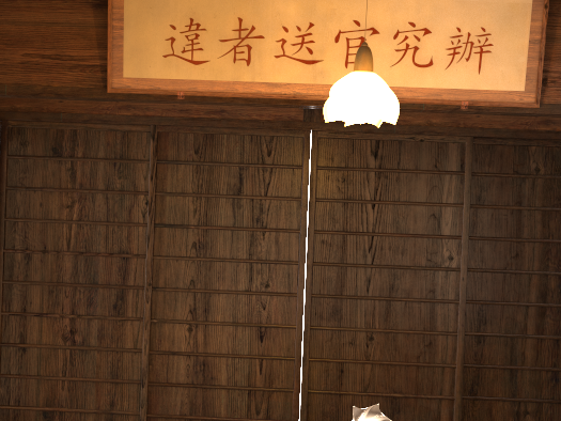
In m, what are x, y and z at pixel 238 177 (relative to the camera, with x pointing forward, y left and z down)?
(5.71, 0.25, -0.20)

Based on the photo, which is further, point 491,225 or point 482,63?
point 491,225

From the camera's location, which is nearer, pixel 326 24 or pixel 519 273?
pixel 326 24

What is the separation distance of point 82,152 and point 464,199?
91.3 inches

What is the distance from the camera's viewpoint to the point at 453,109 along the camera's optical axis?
4.53 m

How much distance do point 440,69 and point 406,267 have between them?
1554 millimetres

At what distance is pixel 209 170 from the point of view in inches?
225

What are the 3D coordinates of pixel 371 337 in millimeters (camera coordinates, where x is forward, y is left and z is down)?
(5694, -545, 761)

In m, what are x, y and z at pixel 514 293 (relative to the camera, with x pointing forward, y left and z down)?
(5.74, -1.41, 0.50)

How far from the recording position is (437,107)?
453 cm

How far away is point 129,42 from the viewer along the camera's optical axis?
448cm

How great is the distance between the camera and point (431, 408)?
5.69m

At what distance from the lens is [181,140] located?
571 centimetres

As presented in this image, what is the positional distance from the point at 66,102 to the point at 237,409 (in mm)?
2126

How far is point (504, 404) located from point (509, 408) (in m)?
0.04

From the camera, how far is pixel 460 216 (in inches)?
225

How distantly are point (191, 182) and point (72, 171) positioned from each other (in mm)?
742

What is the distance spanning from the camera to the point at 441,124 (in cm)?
569

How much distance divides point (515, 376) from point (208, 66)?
8.95 feet

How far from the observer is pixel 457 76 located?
4498 mm
